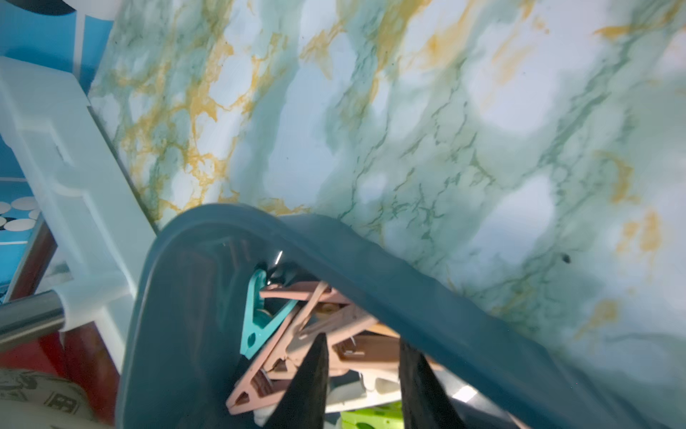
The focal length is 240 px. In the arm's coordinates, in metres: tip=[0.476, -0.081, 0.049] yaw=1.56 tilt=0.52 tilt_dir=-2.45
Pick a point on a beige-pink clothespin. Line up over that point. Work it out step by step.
Beige-pink clothespin: pixel (301, 291)
Spot straight below the gripper: (367, 330)
Gap right in the image: about -0.038 m
Gap up in the image: about 0.009 m
Image right, in the arm's axes = (cos(yaw), sin(yaw)) = (cos(1.56), sin(1.56)) = (0.011, 1.000)
Image up, in the arm's axes = (-sin(yaw), cos(yaw)) = (-1.000, 0.011)
Move = gap right * image right + gap up * image up = -0.038 * (0.011, 1.000) + 0.009 * (-1.000, 0.011) = (-0.009, -0.038) m
New position = tip + move = (0.476, -0.081) + (-0.009, -0.038) = (0.467, -0.119) m
Distance to move = sqrt((-0.009)^2 + (-0.038)^2) = 0.039 m
Lined up before moving (within 0.02 m)? 0.039 >= 0.02, so no
